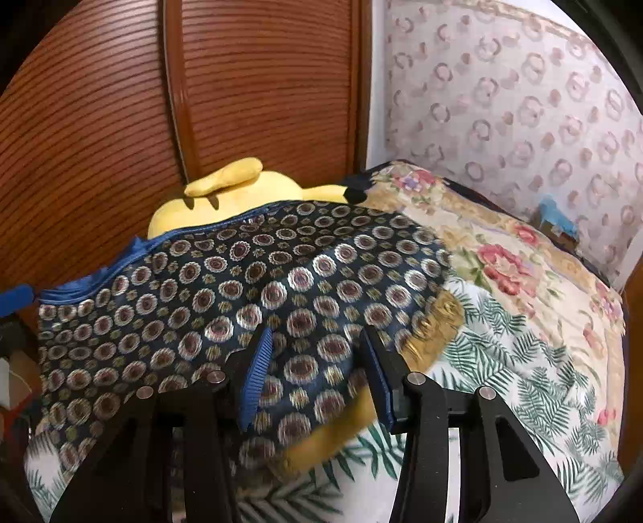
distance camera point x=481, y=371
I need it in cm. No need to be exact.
34

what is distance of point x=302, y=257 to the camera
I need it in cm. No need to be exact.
16

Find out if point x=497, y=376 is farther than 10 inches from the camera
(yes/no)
yes

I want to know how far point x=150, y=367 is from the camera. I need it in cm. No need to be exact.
11

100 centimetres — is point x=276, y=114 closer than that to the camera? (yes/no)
yes

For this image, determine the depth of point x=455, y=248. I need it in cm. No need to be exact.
70

